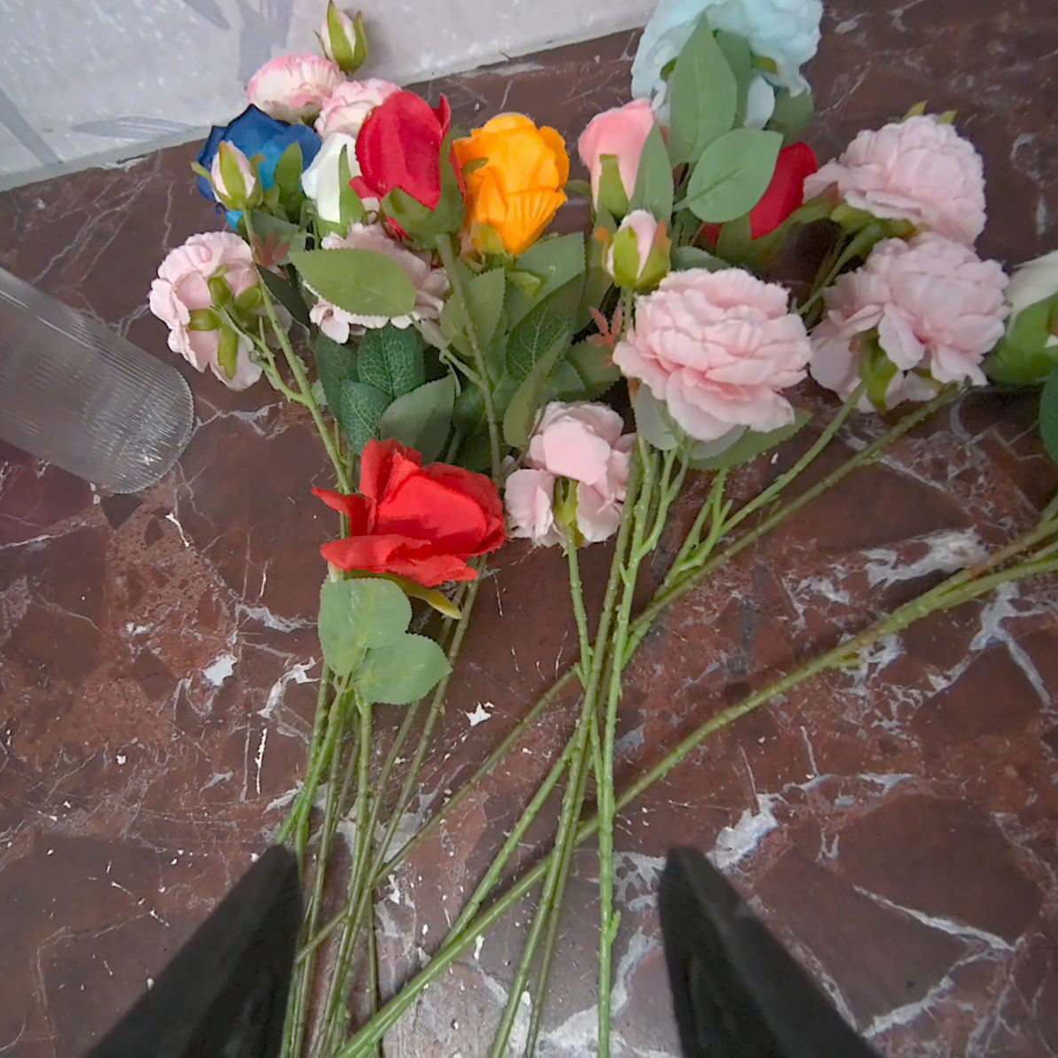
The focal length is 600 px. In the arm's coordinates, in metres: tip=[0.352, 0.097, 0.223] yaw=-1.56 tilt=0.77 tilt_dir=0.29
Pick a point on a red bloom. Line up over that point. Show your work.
Red bloom: at (398, 145)
Going straight down, the gripper lands at: (577, 760)
Offset right in the image ≈ -0.058 m
Offset up in the image ≈ 0.255 m
Image right, in the arm's axes = (cos(yaw), sin(yaw)) = (cos(-1.56), sin(-1.56)) = (0.011, -1.000)
Image up, in the arm's axes = (-sin(yaw), cos(yaw)) = (1.000, 0.011)
Move = offset right · image right + offset up · image up = -0.058 · (0.011, -1.000) + 0.255 · (1.000, 0.011) = (0.254, 0.061) m
New position = tip + move = (0.352, 0.097) + (0.254, 0.061) = (0.606, 0.158) m
Length of the move = √(0.254² + 0.061²) = 0.261 m
Lined up to begin with (within 0.02 m)? 0.261 ≥ 0.02, so no
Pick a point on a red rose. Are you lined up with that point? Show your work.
Red rose: at (428, 519)
Going straight down, the gripper lands at: (577, 760)
Offset right in the image ≈ -0.054 m
Offset up in the image ≈ 0.098 m
Image right, in the arm's axes = (cos(yaw), sin(yaw)) = (cos(-1.56), sin(-1.56)) = (0.011, -1.000)
Image up, in the arm's axes = (-sin(yaw), cos(yaw)) = (1.000, 0.011)
Move = offset right · image right + offset up · image up = -0.054 · (0.011, -1.000) + 0.098 · (1.000, 0.011) = (0.097, 0.055) m
New position = tip + move = (0.352, 0.097) + (0.097, 0.055) = (0.449, 0.152) m
Length of the move = √(0.097² + 0.055²) = 0.112 m
Lined up (within 0.02 m)? 0.112 ≥ 0.02, so no
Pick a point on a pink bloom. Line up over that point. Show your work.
Pink bloom: at (716, 346)
Going straight down, the gripper lands at: (577, 760)
Offset right in the image ≈ 0.066 m
Offset up in the image ≈ 0.141 m
Image right, in the arm's axes = (cos(yaw), sin(yaw)) = (cos(-1.56), sin(-1.56)) = (0.011, -1.000)
Image up, in the arm's axes = (-sin(yaw), cos(yaw)) = (1.000, 0.011)
Move = offset right · image right + offset up · image up = 0.066 · (0.011, -1.000) + 0.141 · (1.000, 0.011) = (0.142, -0.064) m
New position = tip + move = (0.352, 0.097) + (0.142, -0.064) = (0.494, 0.033) m
Length of the move = √(0.142² + (-0.064)²) = 0.156 m
Lined up to begin with (within 0.02 m)? 0.156 ≥ 0.02, so no
